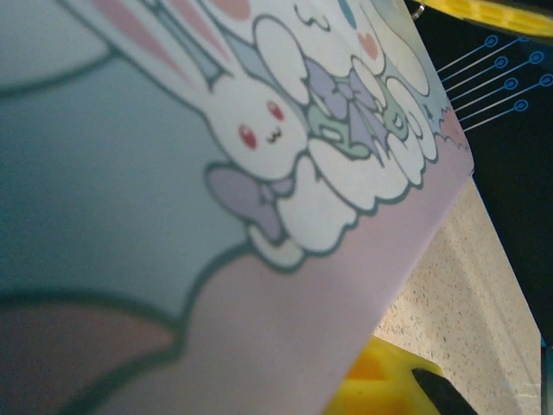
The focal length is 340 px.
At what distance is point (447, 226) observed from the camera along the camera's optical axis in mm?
324

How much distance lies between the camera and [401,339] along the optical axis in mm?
188

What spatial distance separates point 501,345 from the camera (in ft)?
1.057

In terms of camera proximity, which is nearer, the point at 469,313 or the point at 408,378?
the point at 408,378

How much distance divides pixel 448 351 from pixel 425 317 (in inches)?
1.28

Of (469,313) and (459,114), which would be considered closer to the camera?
(469,313)

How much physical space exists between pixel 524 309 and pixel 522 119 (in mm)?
280

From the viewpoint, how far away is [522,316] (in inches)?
17.05

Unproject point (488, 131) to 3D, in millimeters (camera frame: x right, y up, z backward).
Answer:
(343, 121, -538)

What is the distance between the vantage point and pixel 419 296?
22.4 centimetres

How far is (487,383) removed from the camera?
261mm

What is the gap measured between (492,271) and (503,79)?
0.313 m

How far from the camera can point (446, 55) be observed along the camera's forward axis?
1.839ft

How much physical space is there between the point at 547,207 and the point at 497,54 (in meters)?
0.249

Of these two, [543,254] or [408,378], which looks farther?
[543,254]

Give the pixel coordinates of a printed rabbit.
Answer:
(259, 130)

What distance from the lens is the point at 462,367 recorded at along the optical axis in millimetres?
236

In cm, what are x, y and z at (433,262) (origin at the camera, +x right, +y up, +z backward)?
(12.4, -4.4, -26.5)
